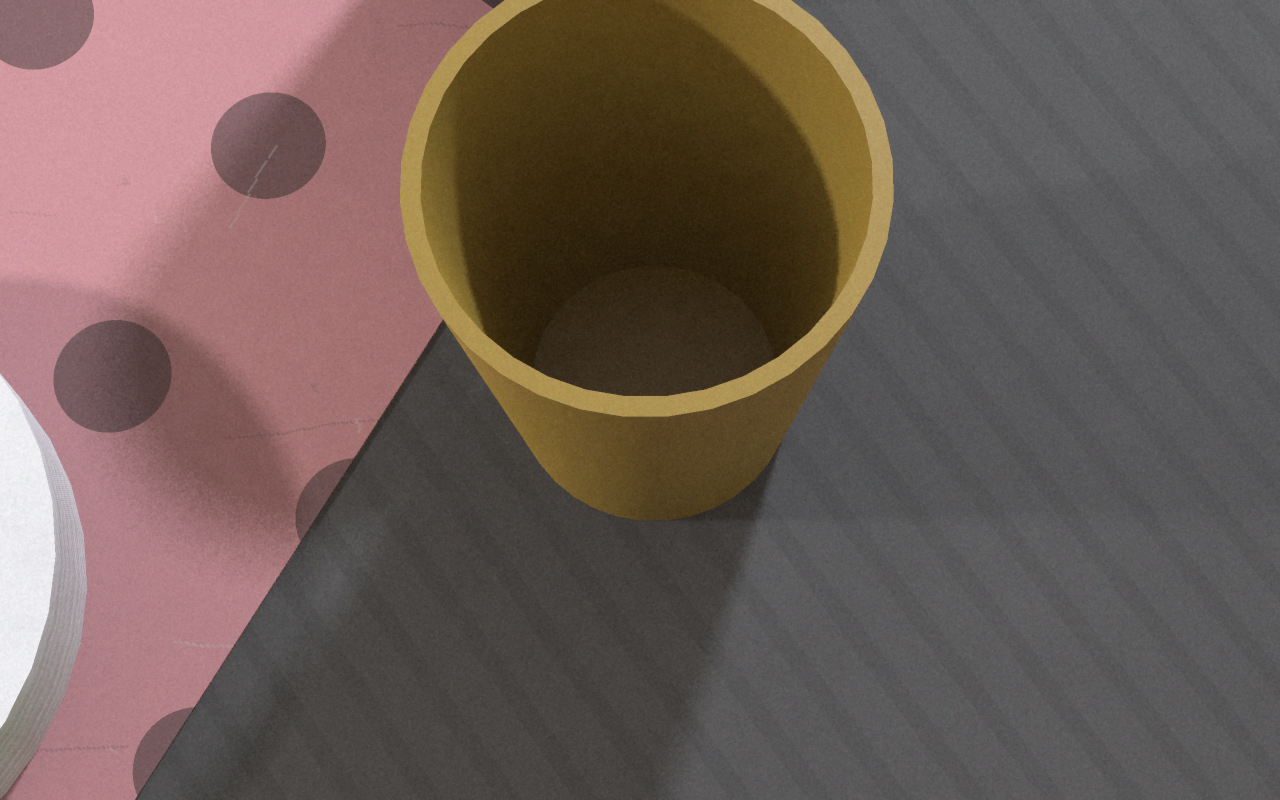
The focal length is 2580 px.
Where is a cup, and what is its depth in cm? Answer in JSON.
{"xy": [648, 231], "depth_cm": 45.7}
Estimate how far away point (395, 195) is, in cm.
47.8
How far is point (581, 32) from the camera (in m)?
0.393
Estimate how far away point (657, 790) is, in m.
0.445
